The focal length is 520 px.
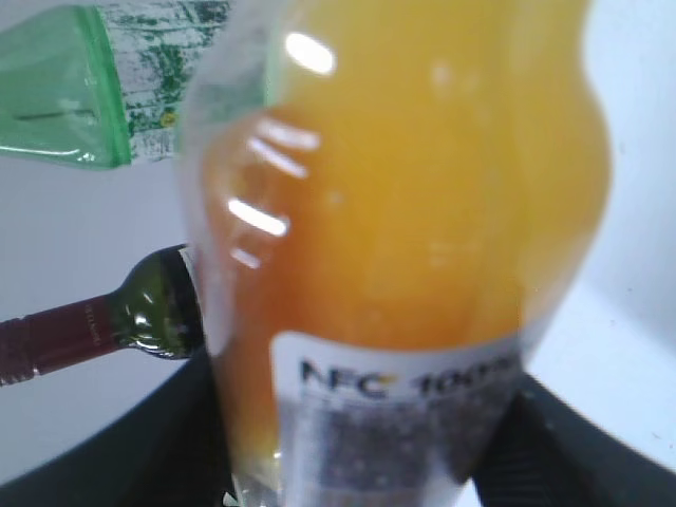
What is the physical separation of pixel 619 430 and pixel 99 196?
38.2 centimetres

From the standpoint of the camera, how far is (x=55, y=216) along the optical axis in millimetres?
401

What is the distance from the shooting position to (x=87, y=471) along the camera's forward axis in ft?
0.225

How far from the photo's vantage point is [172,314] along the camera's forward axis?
0.285 m

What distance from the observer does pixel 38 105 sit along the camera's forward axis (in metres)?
0.187

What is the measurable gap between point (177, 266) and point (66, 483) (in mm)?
230

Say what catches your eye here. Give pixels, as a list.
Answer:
- bottle (423, 211)

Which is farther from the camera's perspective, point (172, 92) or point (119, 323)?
point (119, 323)

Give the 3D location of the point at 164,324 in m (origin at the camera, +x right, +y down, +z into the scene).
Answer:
(-0.097, 0.047, 0.285)

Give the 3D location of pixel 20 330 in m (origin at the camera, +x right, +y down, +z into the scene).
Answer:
(-0.158, 0.045, 0.259)

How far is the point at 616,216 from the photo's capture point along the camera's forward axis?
196 mm

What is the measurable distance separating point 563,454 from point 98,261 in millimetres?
420

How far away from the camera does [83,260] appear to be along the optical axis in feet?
1.377

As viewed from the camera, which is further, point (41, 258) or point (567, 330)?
point (41, 258)

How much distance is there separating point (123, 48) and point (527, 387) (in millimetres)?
170

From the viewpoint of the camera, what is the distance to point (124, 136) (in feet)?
0.642

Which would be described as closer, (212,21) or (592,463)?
(592,463)

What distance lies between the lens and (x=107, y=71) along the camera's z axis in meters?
0.183
